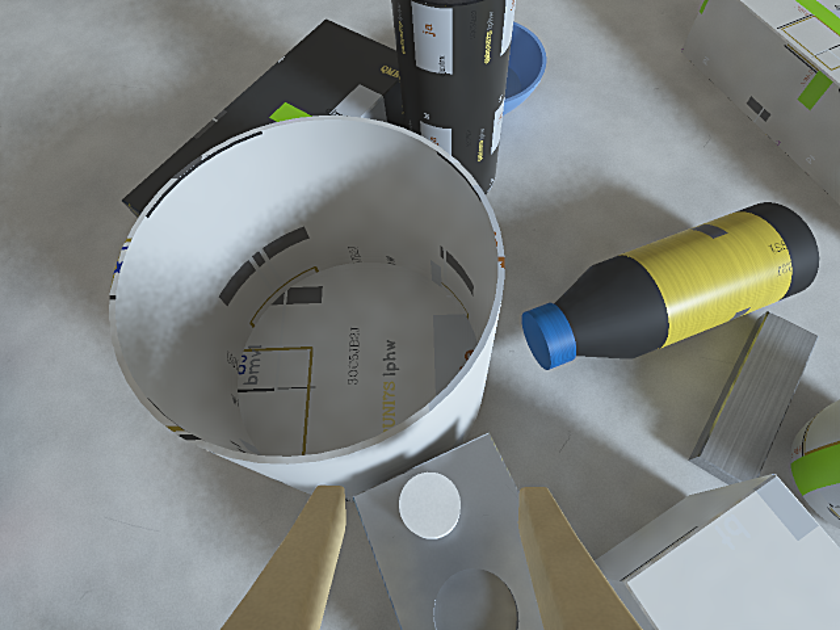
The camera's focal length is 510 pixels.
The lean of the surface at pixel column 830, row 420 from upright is 3°.
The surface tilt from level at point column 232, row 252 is 90°.
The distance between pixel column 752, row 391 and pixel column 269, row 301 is 9.8 inches.
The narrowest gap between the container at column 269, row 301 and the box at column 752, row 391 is 4.0 inches.
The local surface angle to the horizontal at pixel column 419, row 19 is 90°.
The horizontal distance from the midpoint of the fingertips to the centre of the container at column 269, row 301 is 3.5 inches.
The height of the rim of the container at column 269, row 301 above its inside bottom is 4.2 inches.
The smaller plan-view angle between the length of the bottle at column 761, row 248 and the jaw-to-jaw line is 21°.
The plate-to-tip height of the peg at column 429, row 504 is 0.6 inches.
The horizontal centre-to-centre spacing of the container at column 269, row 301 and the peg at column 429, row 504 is 3.3 inches.
